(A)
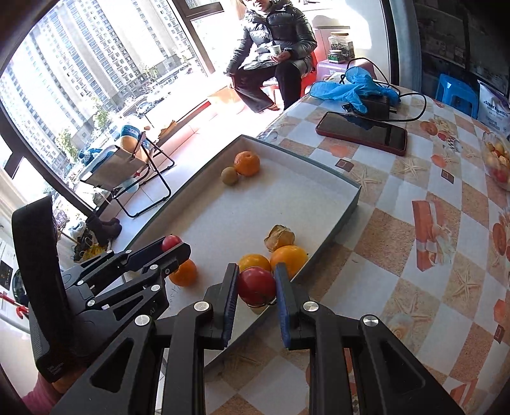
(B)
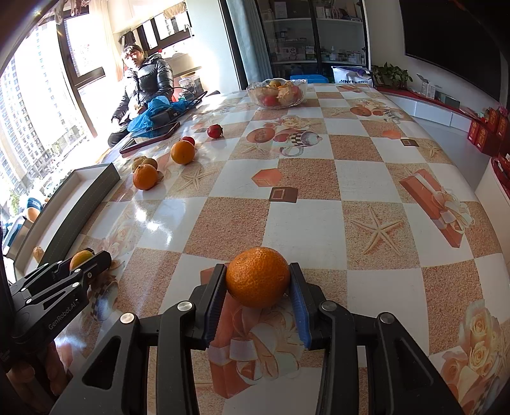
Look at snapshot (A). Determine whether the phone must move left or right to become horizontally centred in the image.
left

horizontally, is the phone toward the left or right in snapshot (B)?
left

